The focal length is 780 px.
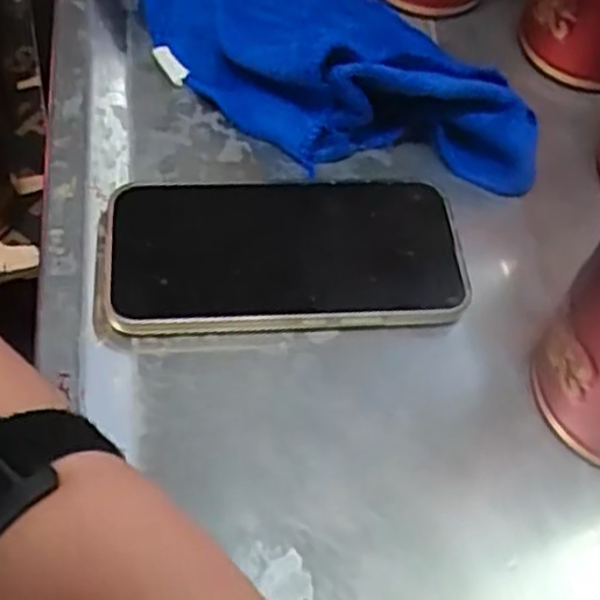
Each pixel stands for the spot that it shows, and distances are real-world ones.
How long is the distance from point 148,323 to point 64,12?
0.636 ft

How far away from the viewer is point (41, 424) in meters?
0.22

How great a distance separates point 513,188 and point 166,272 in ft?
0.60

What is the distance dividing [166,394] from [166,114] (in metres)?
0.15

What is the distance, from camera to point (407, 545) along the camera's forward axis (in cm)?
30.2

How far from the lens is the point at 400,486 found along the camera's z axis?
0.31 metres

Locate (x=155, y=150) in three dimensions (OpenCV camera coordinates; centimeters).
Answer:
(-7.1, -7.4, 38.1)

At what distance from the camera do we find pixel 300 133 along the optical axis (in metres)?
0.38

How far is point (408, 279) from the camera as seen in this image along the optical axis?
342 millimetres

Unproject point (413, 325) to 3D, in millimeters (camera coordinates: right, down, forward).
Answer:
(49, 11, 343)

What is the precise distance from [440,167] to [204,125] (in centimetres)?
12.2

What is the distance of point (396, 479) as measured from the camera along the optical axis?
0.31m

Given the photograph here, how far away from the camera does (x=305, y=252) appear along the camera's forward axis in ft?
1.13

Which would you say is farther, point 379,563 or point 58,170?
point 58,170

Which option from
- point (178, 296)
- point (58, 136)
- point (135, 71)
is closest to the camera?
point (178, 296)

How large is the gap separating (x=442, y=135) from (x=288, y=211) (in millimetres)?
94

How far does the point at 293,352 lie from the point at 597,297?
0.12 m

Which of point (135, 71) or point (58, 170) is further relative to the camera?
point (135, 71)

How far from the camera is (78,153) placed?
0.37 meters

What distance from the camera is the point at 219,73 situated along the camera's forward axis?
1.315 ft

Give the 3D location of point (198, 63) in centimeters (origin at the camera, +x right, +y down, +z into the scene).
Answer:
(-5.4, -12.5, 40.7)

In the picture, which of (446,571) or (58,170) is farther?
(58,170)

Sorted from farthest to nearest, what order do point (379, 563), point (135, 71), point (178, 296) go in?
point (135, 71)
point (178, 296)
point (379, 563)
